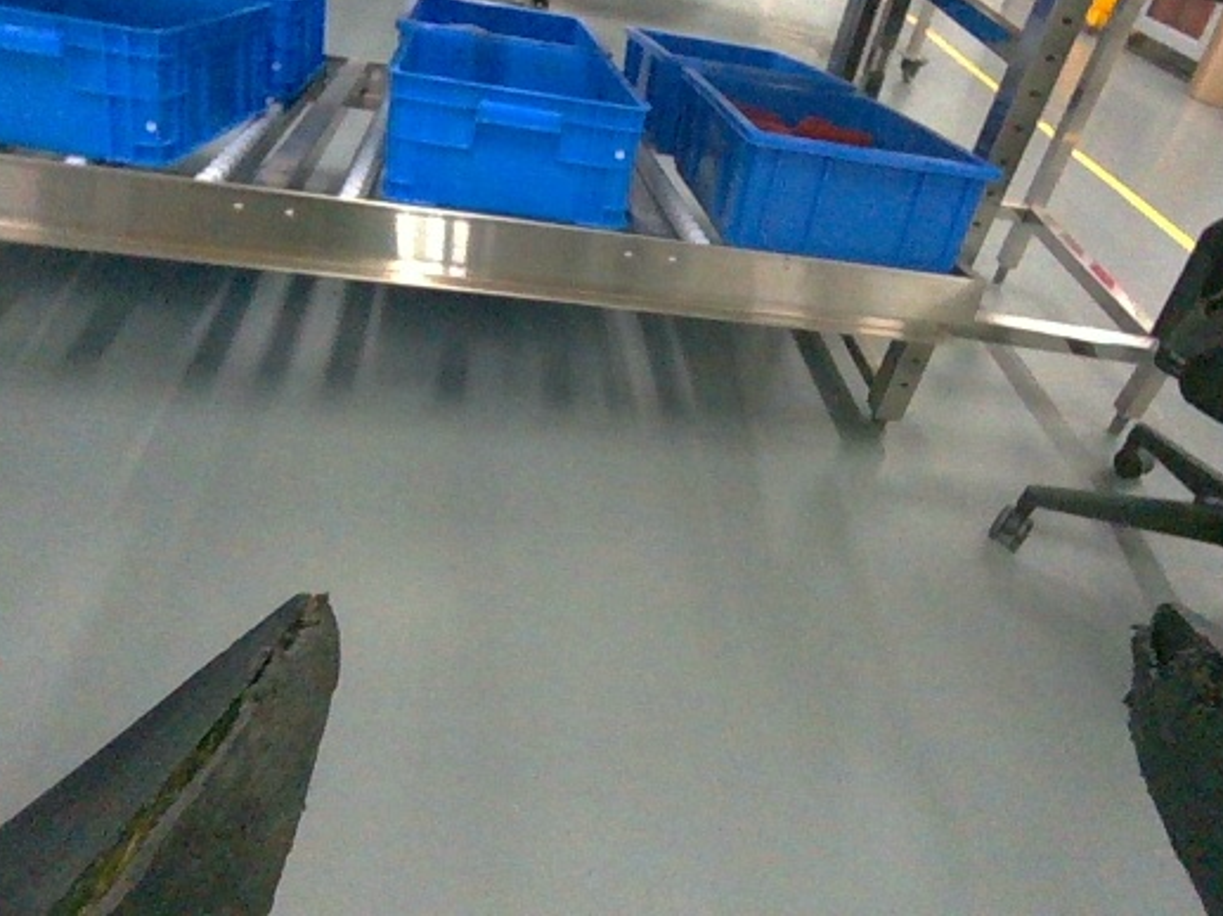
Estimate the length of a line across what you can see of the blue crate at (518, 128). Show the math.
True span ≈ 31.7 cm
Opposite edges: (391, 110), (637, 145)
Span in the image = √((637 - 391)² + (145 - 110)²) = 248 px
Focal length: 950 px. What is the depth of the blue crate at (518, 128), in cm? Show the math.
Depth = focal length · true span / span in the image = 950 · 31.7 / 248 = 121.4 cm
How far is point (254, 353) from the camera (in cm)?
149.1
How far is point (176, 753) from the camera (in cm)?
7.7
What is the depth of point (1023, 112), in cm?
133.7
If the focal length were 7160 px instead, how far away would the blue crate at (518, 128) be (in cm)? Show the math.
Depth = focal length · true span / span in the image = 7160 · 31.7 / 248 = 915.2 cm
